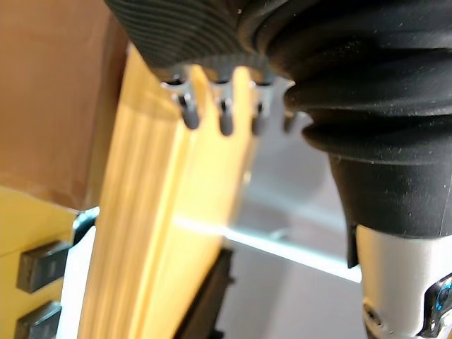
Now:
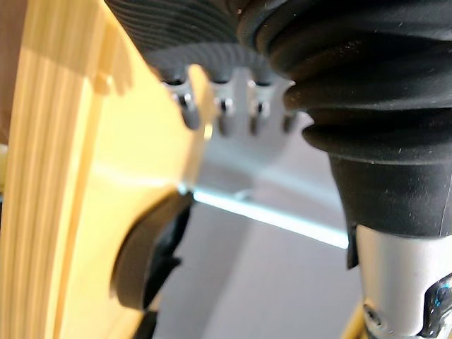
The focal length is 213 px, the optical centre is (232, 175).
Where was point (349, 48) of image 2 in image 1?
on the gripper
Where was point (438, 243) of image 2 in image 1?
on the gripper
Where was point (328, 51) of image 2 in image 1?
on the gripper
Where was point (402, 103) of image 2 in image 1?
on the gripper
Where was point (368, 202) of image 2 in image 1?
on the gripper
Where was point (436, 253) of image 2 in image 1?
on the gripper
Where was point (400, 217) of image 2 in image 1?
on the gripper
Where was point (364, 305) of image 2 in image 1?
on the gripper
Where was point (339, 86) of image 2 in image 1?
on the gripper
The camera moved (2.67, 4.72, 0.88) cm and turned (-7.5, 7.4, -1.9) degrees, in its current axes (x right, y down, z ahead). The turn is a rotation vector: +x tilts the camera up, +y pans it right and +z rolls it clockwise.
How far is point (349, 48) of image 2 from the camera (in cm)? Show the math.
Match in image 1: it moves with the camera, so can't triangulate
Estimated depth ~ 4.7 cm
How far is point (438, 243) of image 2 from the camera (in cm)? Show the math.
Match in image 1: it moves with the camera, so can't triangulate
Estimated depth ~ 5.2 cm
